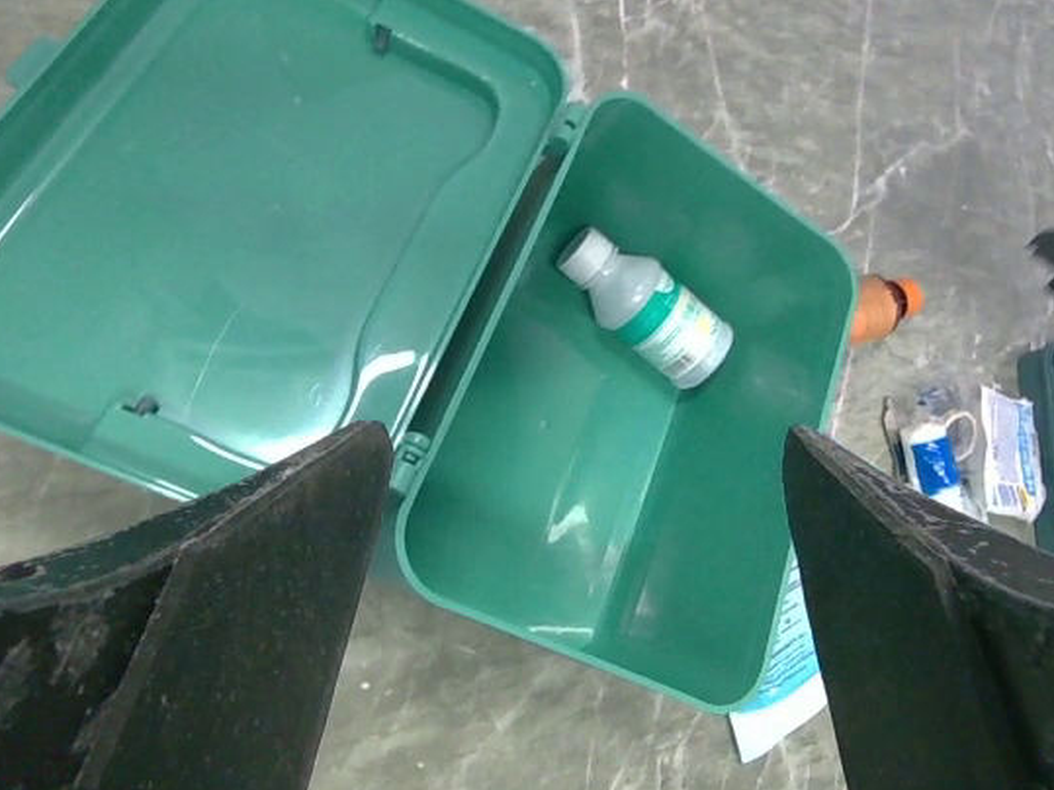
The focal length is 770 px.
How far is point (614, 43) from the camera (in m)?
0.484
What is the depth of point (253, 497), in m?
0.103
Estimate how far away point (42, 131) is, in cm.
24.9
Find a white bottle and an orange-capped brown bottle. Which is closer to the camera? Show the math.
White bottle: pixel (669, 327), depth: about 40.4 cm
Orange-capped brown bottle: pixel (886, 302), depth: about 49.7 cm
Depths: 40.4 < 49.7
Closer: white bottle
